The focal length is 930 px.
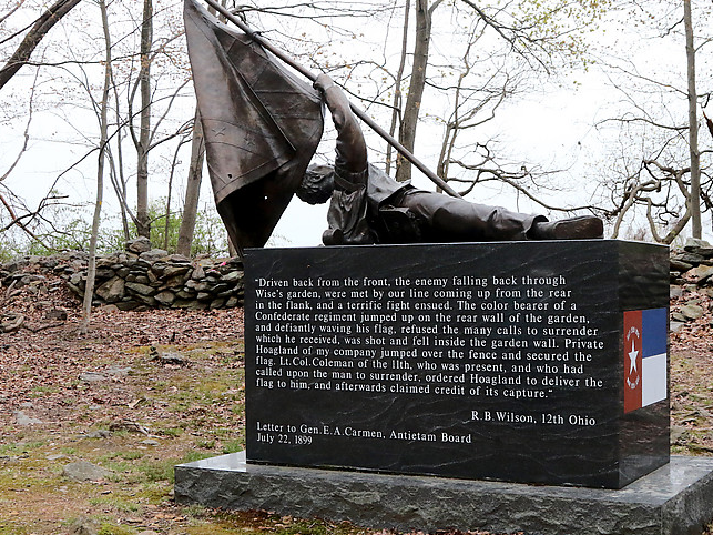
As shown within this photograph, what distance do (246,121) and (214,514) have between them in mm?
2329

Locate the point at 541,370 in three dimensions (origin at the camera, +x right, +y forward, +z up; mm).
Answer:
(948, 4728, -525)

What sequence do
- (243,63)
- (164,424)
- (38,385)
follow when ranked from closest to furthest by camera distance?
(243,63) < (164,424) < (38,385)

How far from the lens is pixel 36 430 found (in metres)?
7.47

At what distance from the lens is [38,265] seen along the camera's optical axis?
1775cm

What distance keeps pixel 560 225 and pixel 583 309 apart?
567mm

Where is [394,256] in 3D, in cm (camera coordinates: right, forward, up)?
(21, 517, 6)

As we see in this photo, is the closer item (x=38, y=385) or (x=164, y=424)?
(x=164, y=424)

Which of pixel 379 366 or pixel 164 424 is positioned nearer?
pixel 379 366

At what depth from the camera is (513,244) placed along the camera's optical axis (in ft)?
15.8

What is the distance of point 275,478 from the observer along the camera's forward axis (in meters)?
5.25

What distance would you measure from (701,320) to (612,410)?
794 centimetres

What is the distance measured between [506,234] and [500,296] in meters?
0.50

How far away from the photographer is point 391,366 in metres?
5.13

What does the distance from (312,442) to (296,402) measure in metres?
0.25

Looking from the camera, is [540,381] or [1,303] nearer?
[540,381]

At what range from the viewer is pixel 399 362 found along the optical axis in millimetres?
5116

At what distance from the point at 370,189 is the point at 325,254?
579mm

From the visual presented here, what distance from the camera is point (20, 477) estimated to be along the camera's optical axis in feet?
19.3

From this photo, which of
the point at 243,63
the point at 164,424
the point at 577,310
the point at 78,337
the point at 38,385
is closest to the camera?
the point at 577,310

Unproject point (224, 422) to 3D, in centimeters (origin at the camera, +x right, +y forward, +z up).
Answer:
(-111, 793, -131)

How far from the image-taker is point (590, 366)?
4612 millimetres

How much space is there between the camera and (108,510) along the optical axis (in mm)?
5210
